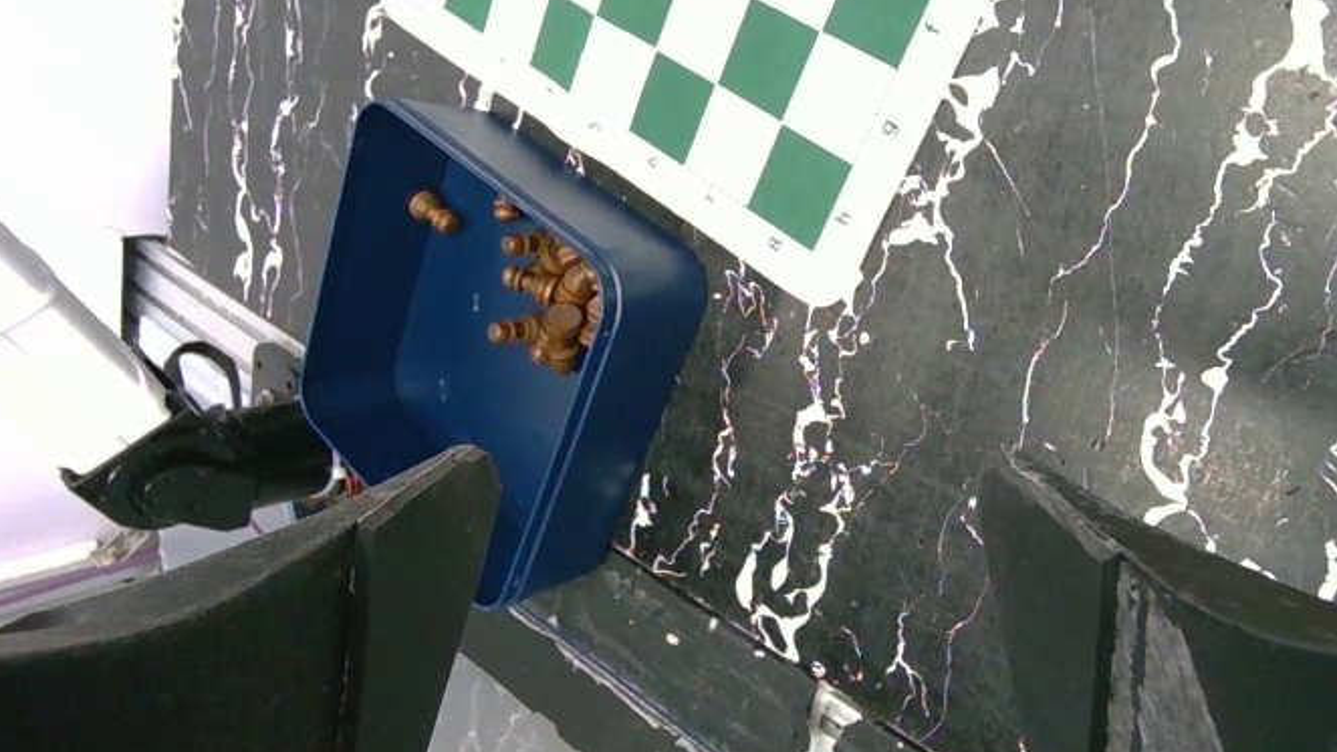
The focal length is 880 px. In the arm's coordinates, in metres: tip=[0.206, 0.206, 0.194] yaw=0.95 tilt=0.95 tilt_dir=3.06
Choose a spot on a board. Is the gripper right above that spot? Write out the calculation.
Board: at (718, 17)
Spot straight below the gripper: (1061, 371)
Error right in the picture ~ -0.140 m
Error up in the picture ~ 0.137 m
Picture right, in the arm's axes = (cos(yaw), sin(yaw)) = (cos(0.95), sin(0.95)) = (0.582, 0.813)
Picture up, in the arm's axes = (-sin(yaw), cos(yaw)) = (-0.813, 0.582)
Move = error right * picture right + error up * picture up = -0.140 * (0.582, 0.813) + 0.137 * (-0.813, 0.582) = (-0.193, -0.034) m
Goal = tip + move = (0.206, 0.206) + (-0.193, -0.034) = (0.013, 0.172) m
Length of the move = sqrt((-0.193)**2 + (-0.034)**2) = 0.196 m
Lined up (within 0.02 m)? 0.196 >= 0.02, so no
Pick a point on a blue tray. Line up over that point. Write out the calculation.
Blue tray: at (414, 390)
Spot straight below the gripper: (1061, 371)
Error right in the picture ~ -0.367 m
Error up in the picture ~ -0.031 m
Picture right, in the arm's axes = (cos(yaw), sin(yaw)) = (cos(0.95), sin(0.95)) = (0.582, 0.813)
Picture up, in the arm's axes = (-sin(yaw), cos(yaw)) = (-0.813, 0.582)
Move = error right * picture right + error up * picture up = -0.367 * (0.582, 0.813) + (-0.031) * (-0.813, 0.582) = (-0.188, -0.316) m
Goal = tip + move = (0.206, 0.206) + (-0.188, -0.316) = (0.018, -0.110) m
Length of the move = sqrt((-0.188)**2 + (-0.316)**2) = 0.368 m
Already lined up (within 0.02 m)? 0.368 >= 0.02, so no
